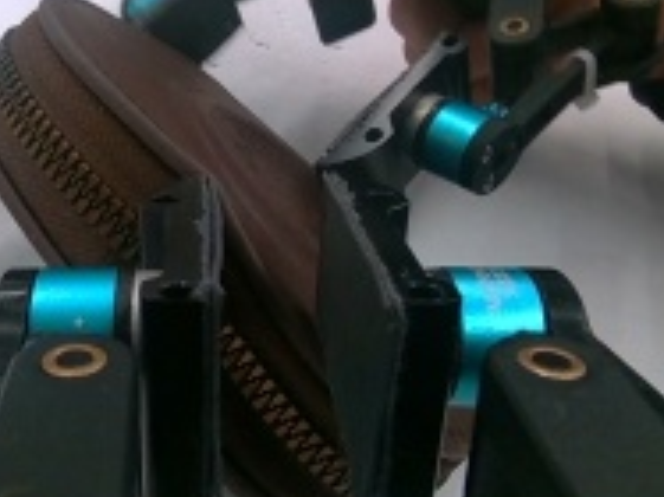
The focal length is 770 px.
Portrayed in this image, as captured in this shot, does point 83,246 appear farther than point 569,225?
No

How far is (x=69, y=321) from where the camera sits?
0.08 metres

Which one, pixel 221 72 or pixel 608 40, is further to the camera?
pixel 221 72

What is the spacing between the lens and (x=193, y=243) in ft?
0.28

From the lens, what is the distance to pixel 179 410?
0.08m

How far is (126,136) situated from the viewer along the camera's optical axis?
11.9cm

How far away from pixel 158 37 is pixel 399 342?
0.14 metres

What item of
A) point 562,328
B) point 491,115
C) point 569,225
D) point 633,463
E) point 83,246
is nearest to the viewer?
point 633,463

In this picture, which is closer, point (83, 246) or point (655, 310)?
point (83, 246)

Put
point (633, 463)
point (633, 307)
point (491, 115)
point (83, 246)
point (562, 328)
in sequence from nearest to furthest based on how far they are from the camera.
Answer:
point (633, 463)
point (562, 328)
point (83, 246)
point (491, 115)
point (633, 307)

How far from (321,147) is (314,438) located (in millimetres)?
155

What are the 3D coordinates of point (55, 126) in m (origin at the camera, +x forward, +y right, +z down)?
(0.118, -0.044, -0.020)

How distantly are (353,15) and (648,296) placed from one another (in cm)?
12.5

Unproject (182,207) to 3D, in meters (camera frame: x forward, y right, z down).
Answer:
(0.095, -0.019, -0.005)

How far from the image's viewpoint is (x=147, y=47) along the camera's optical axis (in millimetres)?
167

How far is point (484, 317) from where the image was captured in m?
0.08

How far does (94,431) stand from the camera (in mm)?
58

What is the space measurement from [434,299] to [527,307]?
0.043 feet

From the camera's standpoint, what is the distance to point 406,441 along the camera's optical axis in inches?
3.22

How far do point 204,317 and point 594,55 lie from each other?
11.6cm

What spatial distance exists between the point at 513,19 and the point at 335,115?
4.36 inches

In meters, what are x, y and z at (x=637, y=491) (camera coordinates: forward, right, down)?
(0.057, 0.020, 0.017)

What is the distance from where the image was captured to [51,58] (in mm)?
127
